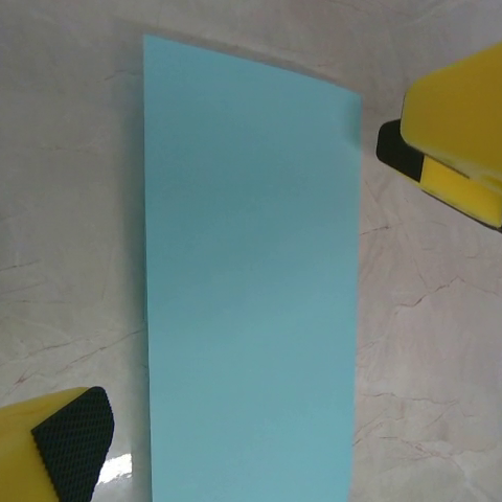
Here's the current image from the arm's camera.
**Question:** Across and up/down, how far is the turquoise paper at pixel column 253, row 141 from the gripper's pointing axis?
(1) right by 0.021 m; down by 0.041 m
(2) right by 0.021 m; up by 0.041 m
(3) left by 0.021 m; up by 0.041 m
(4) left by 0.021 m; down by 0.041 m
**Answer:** 3

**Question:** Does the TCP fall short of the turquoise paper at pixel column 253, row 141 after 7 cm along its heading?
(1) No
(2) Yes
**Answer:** 2

